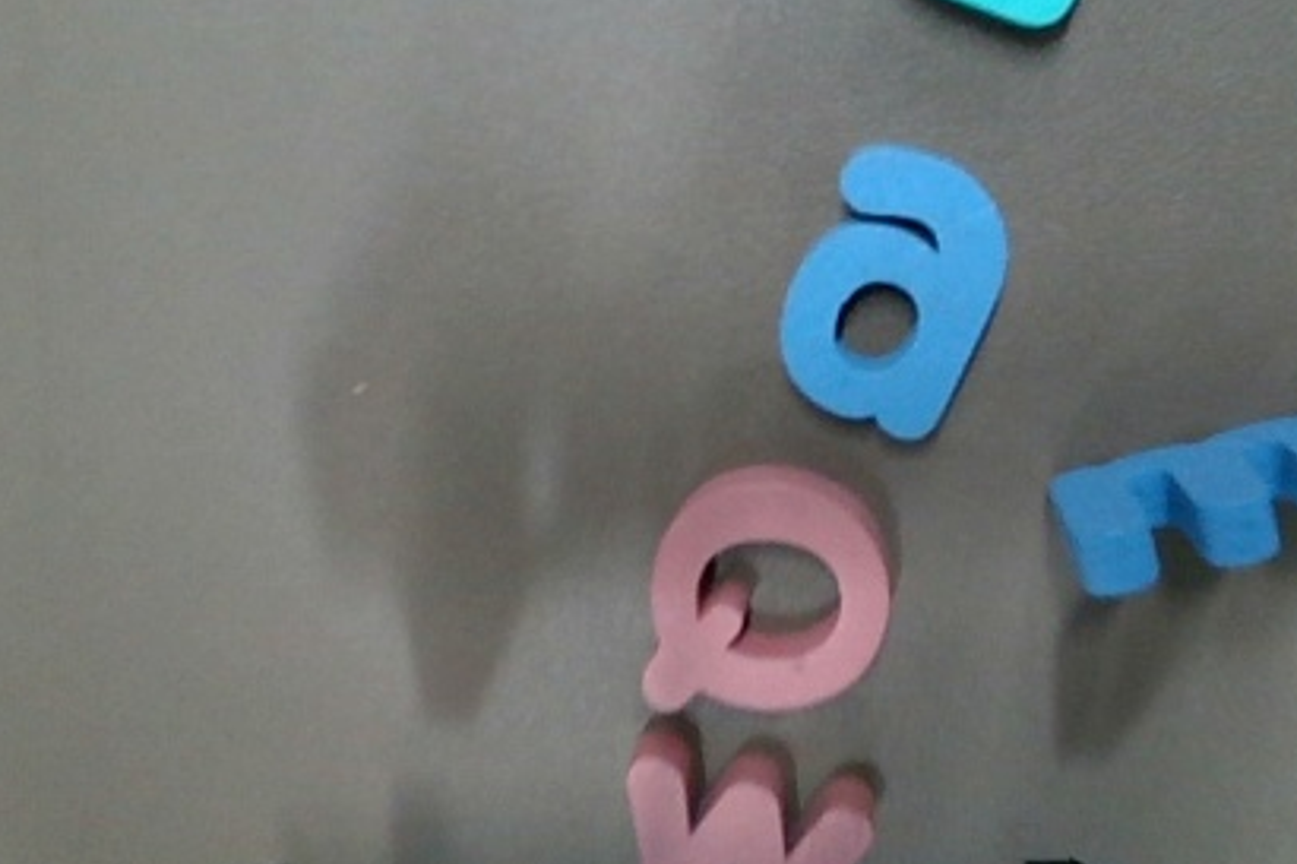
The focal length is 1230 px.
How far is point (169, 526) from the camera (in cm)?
17.3
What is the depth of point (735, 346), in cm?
15.8
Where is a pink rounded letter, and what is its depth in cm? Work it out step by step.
Pixel: (713, 653)
Edges: (767, 466), (767, 710)
Apparent size = 710 - 466 = 244 px
Real size ≈ 3.4 cm
Distance from the camera = focal length × real size / apparent size = 1230 × 3.4 / 244 = 17.1 cm
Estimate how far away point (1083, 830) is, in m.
0.173
